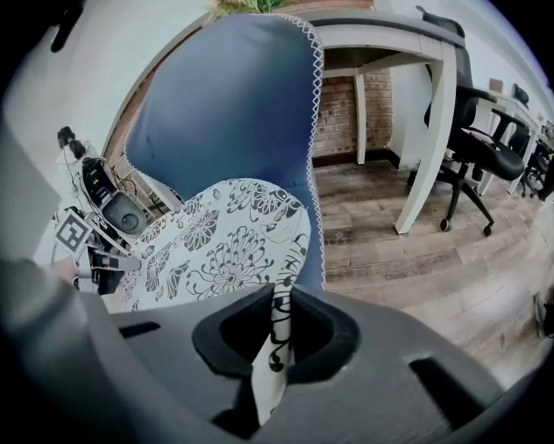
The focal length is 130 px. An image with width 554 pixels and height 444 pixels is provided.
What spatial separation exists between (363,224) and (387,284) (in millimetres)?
317

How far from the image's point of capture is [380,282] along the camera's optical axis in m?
0.423

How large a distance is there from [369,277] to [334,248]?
0.202 m

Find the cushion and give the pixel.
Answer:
(216, 247)

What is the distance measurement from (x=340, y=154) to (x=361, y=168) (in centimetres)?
19.8

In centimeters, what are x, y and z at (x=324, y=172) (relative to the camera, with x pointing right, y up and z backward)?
(38.8, 40.4, -100.3)

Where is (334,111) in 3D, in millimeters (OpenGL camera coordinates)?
(381, 743, -687)

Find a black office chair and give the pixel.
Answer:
[474,143]

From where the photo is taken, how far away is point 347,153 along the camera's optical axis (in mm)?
883

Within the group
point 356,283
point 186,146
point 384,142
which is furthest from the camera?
point 384,142

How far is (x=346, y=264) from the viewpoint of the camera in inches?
20.73

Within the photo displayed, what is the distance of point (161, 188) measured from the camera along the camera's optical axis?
0.534m

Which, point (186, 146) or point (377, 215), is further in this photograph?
point (377, 215)

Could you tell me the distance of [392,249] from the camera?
478mm

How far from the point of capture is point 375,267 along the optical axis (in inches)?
18.49

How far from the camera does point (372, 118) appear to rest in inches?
25.45

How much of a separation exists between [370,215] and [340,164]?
1.788ft

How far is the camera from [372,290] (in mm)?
421

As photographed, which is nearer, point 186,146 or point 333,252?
point 186,146
